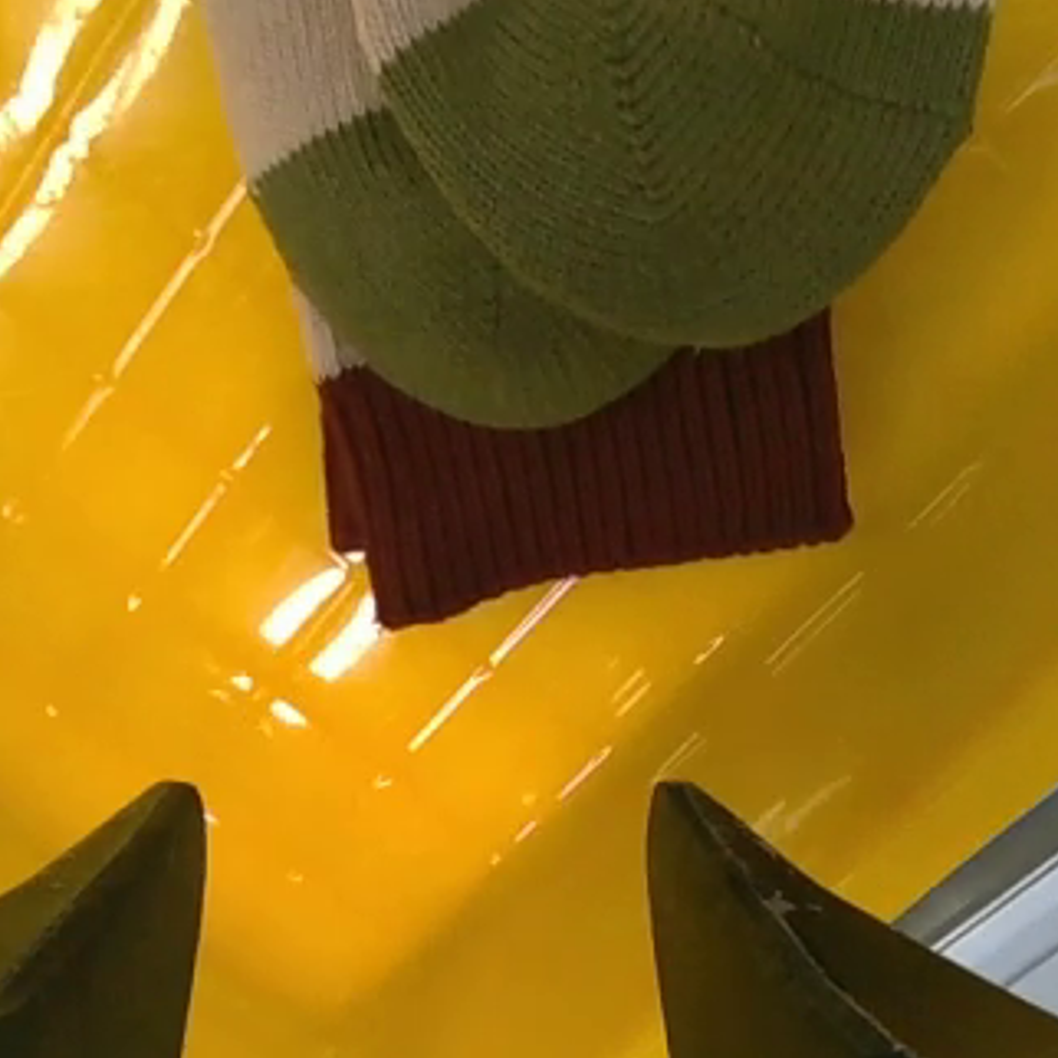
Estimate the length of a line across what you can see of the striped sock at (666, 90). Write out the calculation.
Real size ≈ 7.3 cm
Edge pixels: (382, 90), (974, 90)
Size in pixels = 974 - 382 = 592 px
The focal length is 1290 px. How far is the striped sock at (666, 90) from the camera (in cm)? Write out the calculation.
Distance from the camera = focal length * real size / size in pixels = 1290 * 7.3 / 592 = 15.9 cm
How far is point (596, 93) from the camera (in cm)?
15.4
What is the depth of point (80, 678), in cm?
22.8
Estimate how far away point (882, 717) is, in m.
0.187
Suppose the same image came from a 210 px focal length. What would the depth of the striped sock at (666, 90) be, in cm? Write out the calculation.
Distance from the camera = focal length * real size / size in pixels = 210 * 7.3 / 592 = 2.6 cm
